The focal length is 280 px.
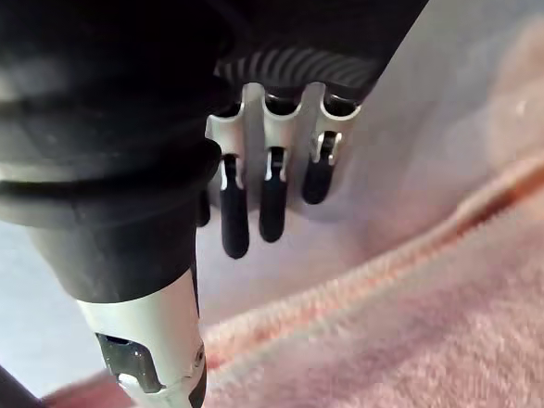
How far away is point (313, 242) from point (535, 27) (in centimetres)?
16.2

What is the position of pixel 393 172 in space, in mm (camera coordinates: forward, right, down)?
(168, 72, -18)

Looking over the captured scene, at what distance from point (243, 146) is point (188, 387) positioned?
10.8cm

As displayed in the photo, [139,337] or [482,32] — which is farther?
[482,32]

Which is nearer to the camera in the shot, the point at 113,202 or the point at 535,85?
the point at 113,202

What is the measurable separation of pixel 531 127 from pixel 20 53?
0.22 metres

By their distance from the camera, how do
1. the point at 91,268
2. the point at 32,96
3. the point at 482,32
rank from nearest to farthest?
the point at 32,96
the point at 91,268
the point at 482,32

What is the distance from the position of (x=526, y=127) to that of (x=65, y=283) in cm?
22.4

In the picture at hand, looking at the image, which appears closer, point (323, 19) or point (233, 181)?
point (323, 19)

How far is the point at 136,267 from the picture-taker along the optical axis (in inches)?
2.58

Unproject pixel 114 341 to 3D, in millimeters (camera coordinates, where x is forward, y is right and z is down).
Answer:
(77, -44, 39)

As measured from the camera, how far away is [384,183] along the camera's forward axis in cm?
16.9

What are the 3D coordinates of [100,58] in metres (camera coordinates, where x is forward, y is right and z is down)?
(0.042, -0.025, -0.021)

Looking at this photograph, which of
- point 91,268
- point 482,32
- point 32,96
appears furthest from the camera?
point 482,32

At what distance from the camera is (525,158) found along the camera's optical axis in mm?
164

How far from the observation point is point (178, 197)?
61mm

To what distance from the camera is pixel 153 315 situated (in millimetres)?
75

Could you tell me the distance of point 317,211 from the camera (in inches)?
6.83

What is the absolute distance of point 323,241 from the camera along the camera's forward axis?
17.9cm

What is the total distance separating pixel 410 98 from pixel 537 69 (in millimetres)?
69

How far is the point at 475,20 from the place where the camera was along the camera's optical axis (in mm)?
144

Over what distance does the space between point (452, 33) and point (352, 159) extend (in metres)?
0.08

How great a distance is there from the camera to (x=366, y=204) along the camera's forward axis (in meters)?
0.17
